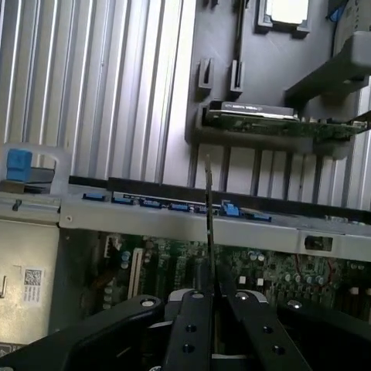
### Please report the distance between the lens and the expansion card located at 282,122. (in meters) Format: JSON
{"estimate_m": 0.30}

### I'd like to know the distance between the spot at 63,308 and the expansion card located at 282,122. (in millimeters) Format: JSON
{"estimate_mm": 255}

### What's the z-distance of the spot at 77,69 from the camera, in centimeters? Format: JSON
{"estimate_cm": 36}

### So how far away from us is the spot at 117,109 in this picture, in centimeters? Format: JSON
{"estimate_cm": 37}

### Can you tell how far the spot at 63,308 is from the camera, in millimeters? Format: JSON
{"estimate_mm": 234}

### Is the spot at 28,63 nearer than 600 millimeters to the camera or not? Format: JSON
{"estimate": true}

